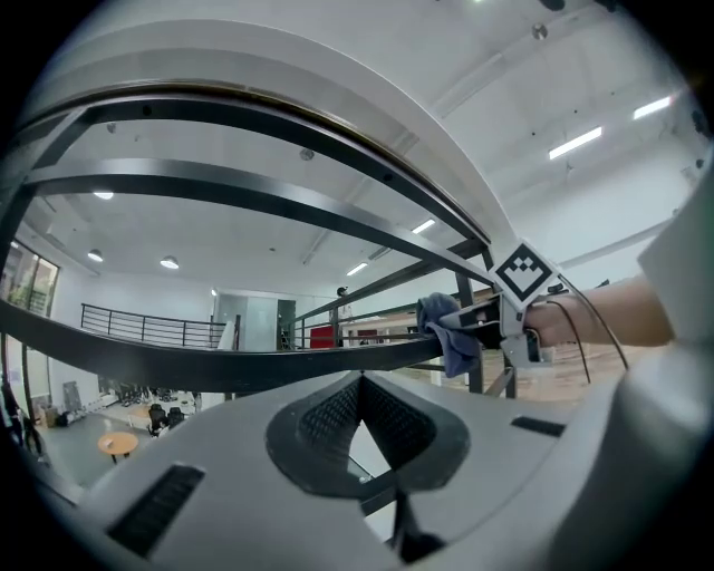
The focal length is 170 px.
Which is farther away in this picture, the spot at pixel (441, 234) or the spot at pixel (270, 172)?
The spot at pixel (441, 234).

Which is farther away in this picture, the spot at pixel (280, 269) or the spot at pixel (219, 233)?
The spot at pixel (280, 269).

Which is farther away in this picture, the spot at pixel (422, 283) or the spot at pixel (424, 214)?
The spot at pixel (422, 283).

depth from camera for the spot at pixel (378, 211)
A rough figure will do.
Around 4.0 m.

